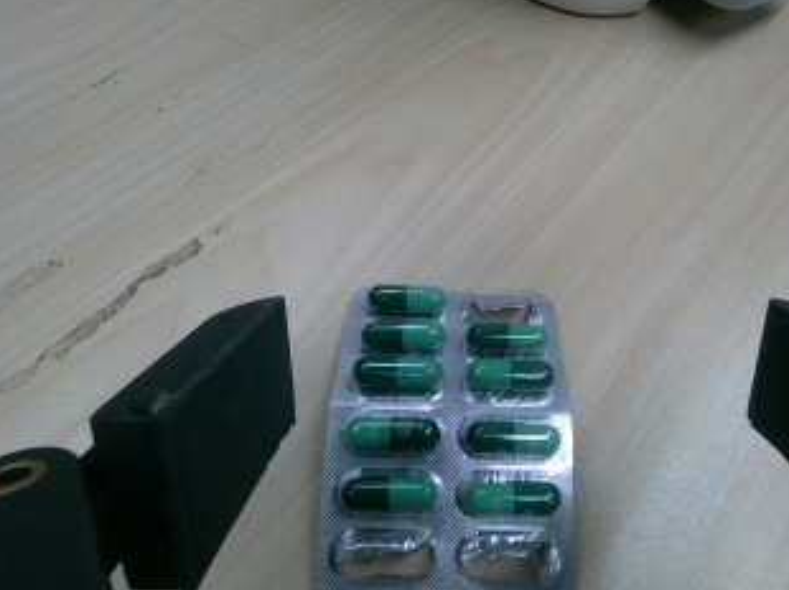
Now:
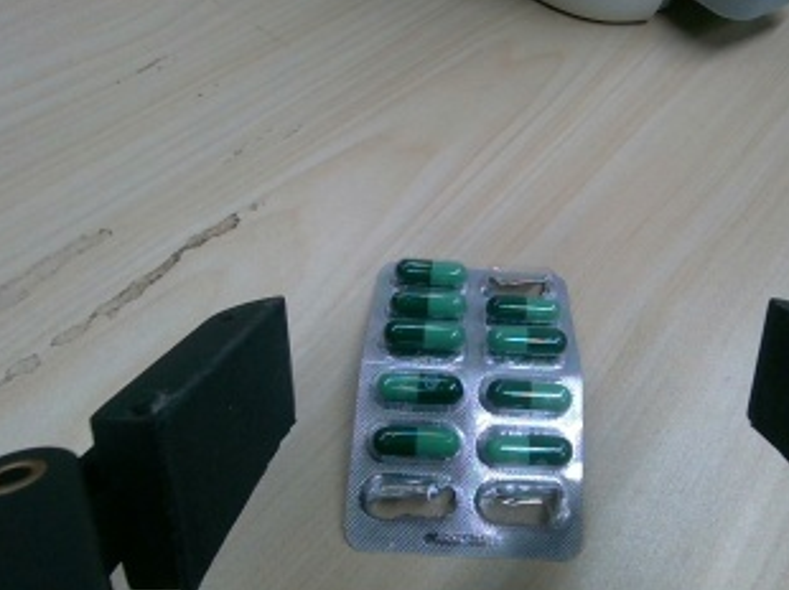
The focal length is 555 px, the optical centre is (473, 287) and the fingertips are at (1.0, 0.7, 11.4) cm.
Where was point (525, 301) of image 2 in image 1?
[508, 329]
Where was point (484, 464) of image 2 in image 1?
[466, 514]
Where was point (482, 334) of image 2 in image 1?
[462, 367]
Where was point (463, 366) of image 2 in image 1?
[441, 405]
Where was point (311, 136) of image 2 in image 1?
[279, 150]
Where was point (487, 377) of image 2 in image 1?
[467, 418]
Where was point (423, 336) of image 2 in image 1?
[396, 375]
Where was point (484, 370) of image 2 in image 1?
[464, 409]
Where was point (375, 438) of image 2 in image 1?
[344, 491]
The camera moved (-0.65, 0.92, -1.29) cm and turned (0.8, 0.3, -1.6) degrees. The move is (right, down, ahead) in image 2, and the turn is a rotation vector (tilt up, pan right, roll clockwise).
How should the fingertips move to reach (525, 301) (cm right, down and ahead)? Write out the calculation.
In image 1: (508, 329)
Lens distortion: small
Without the rotation = (508, 329) rotated by (-0.8, -0.3, 1.6) degrees = (504, 338)
Disparity in y = 338 - 301 = 37 px
Pixels from centre = 338 - 287 = 51 px
Depth = (focal length × move down - pixels from centre × move ahead) / disparity = (555 × 0.92 - 51 × (-1.29)) / 37 = (510.6 - (-65.79)) / 37 = 576.39 / 37 = 15.6 cm
Right of the camera = (x - centre x) × depth / focal length = (525 - 473) × 15.6 / 555 = 1.5 cm
Down from the camera = (y - centre y) × depth / focal length = (301 - 287) × 15.6 / 555 = 0.4 cm
Offset = (right, down, depth) - fingertips = (1.5, 0.4, 15.6) - (1.0, 0.7, 11.4) = (0.5, -0.3, 4.2) cm
Between the fingers? no
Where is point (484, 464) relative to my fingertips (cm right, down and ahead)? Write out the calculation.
In image 1: (466, 514)
Lens distortion: small
Without the rotation = (466, 514) rotated by (-0.8, -0.3, 1.6) degrees = (457, 523)
Disparity in y = 523 - 464 = 59 px
Pixels from centre = 523 - 287 = 236 px
Depth = (focal length × move down - pixels from centre × move ahead) / disparity = (555 × 0.92 - 236 × (-1.29)) / 59 = (510.6 - (-304.44)) / 59 = 815.04 / 59 = 13.8 cm
Right of the camera = (x - centre x) × depth / focal length = (484 - 473) × 13.8 / 555 = 0.3 cm
Down from the camera = (y - centre y) × depth / focal length = (464 - 287) × 13.8 / 555 = 4.4 cm
Offset = (right, down, depth) - fingertips = (0.3, 4.4, 13.8) - (1.0, 0.7, 11.4) = (-0.7, 3.7, 2.4) cm
Between the fingers? no
